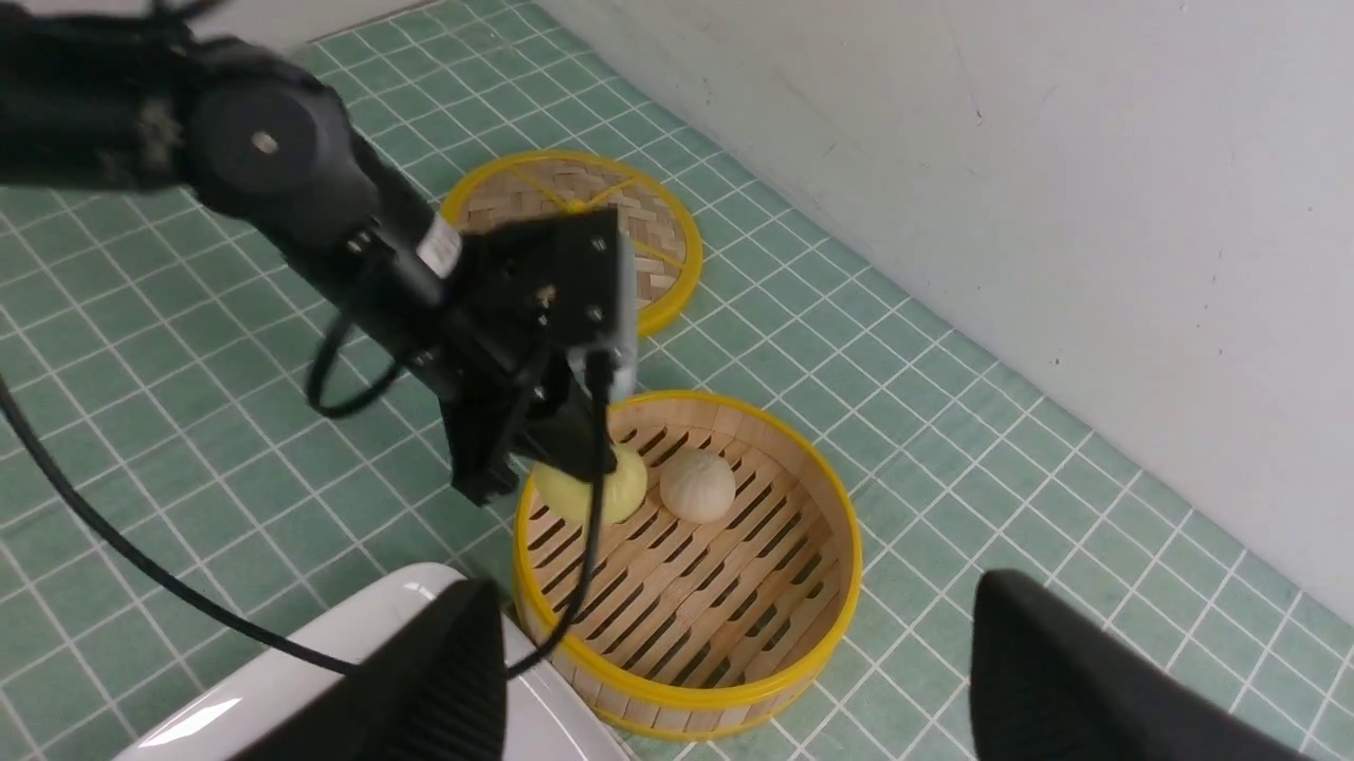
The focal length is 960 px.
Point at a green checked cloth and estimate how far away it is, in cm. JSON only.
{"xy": [160, 422], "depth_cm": 66.6}
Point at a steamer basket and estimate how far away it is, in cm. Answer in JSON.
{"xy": [740, 692], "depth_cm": 55.0}
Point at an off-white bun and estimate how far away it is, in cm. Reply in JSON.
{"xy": [697, 487], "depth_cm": 63.5}
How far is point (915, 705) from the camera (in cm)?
63.1
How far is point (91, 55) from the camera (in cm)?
29.9
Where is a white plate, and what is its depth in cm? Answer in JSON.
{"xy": [249, 711], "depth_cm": 55.0}
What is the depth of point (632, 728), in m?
0.58
